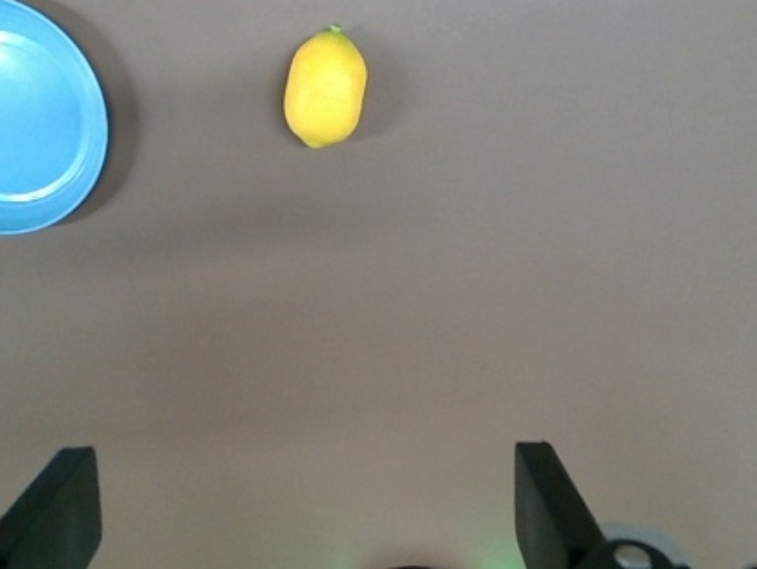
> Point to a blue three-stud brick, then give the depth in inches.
Not in the image
